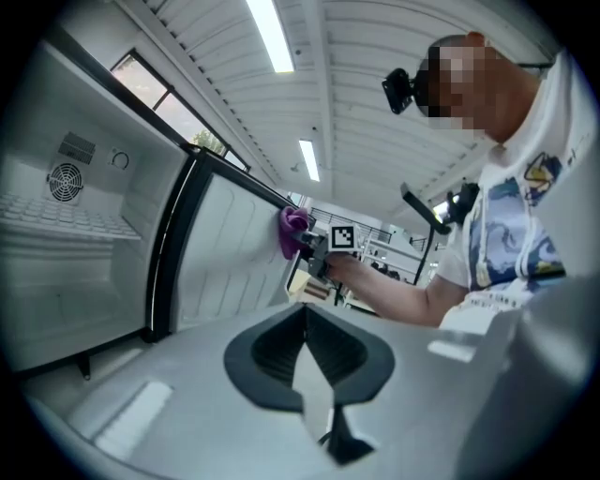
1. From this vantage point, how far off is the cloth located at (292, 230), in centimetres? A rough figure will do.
It's about 37 centimetres away.
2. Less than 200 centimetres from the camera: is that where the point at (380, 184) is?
no
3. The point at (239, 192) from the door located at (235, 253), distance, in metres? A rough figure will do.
Somewhere around 0.14 metres.
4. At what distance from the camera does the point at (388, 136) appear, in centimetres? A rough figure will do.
Somewhere near 144 centimetres.
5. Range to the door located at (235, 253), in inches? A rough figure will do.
About 12 inches from the camera.
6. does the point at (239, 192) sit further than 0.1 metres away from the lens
yes
